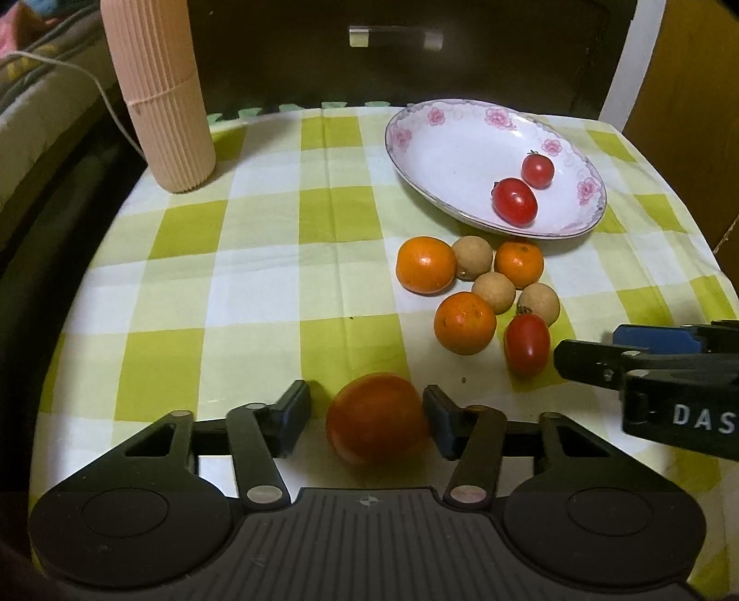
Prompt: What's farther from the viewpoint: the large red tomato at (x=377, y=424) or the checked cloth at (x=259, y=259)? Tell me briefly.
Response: The checked cloth is the more distant one.

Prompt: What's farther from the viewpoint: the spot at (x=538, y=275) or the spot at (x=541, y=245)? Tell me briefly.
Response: The spot at (x=541, y=245) is the more distant one.

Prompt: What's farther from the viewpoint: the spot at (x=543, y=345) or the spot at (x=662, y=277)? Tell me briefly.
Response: The spot at (x=662, y=277) is the more distant one.

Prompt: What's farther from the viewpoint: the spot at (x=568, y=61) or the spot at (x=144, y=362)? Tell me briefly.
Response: The spot at (x=568, y=61) is the more distant one.

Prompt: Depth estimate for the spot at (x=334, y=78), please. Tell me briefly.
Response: 29.1 cm from the camera.

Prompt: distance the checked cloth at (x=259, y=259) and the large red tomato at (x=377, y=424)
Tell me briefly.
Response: Close to 13.2 cm.

